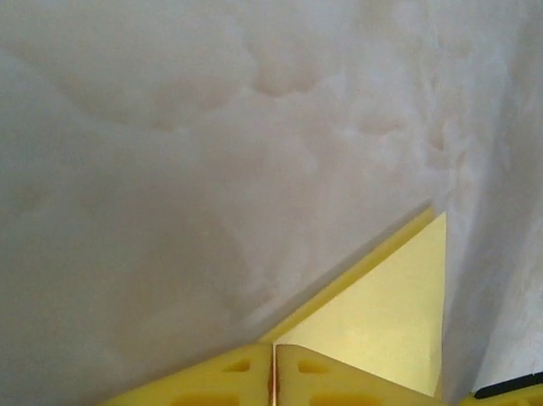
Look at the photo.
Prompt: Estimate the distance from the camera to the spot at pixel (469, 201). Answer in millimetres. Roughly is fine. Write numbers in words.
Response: one hundred seventy-three millimetres

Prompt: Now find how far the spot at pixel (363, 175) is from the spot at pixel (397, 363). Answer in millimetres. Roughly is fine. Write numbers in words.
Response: sixty-seven millimetres

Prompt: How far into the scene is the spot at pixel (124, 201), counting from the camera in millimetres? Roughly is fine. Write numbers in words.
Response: seventy-two millimetres

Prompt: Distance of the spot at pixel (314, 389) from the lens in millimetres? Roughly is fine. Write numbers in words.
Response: seventy-one millimetres

